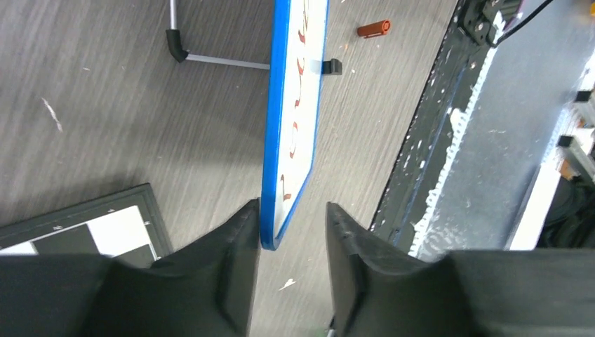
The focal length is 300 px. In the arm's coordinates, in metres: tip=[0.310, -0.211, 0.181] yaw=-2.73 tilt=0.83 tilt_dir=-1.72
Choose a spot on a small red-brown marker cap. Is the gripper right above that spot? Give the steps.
Small red-brown marker cap: pixel (377, 29)
Spot straight below the gripper: (284, 202)
Gap right in the image ≈ 0.182 m
Gap up in the image ≈ 0.132 m
Image right, in the arm's axes = (cos(yaw), sin(yaw)) = (cos(-2.73), sin(-2.73)) = (-0.916, -0.400)
Image up, in the arm's axes = (-sin(yaw), cos(yaw)) = (0.400, -0.916)
Move = gap right × image right + gap up × image up = 0.182 × (-0.916, -0.400) + 0.132 × (0.400, -0.916) = (-0.114, -0.194) m
Goal = tip + move = (0.310, -0.211) + (-0.114, -0.194) = (0.196, -0.405) m
Distance to move = √((-0.114)² + (-0.194)²) = 0.225 m
Lined up (within 0.02 m)? 0.225 ≥ 0.02, so no
